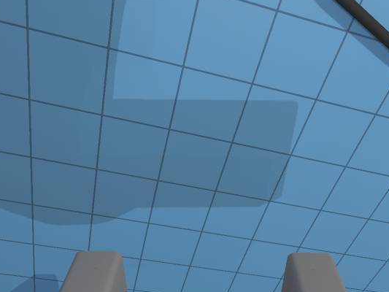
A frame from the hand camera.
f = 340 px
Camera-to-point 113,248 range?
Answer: Close to 204 mm.
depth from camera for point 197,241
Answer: It's about 201 mm away.
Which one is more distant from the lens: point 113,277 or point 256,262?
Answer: I think point 256,262.
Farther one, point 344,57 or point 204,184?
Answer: Point 204,184 is farther.
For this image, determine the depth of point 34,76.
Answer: Approximately 149 mm.
